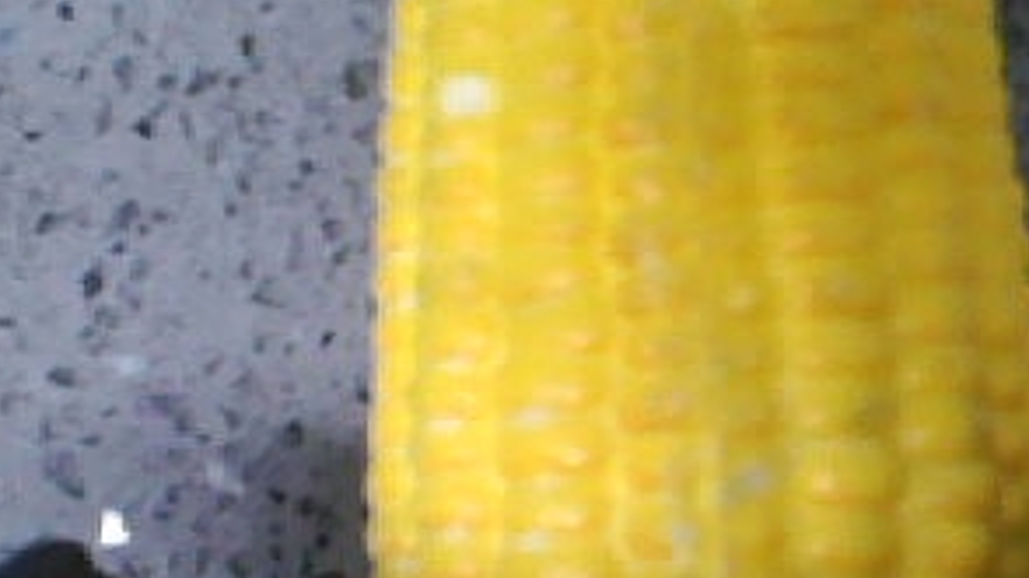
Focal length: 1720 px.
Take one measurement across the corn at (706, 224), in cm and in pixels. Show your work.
True size ≈ 4.5 cm
Edge pixels: (382, 229), (1023, 221)
Size in the image = sqrt((1023 - 382)^2 + (229 - 221)^2) = 641 px
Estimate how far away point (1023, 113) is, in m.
0.161
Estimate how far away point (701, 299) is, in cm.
11.1
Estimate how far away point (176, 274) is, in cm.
15.2
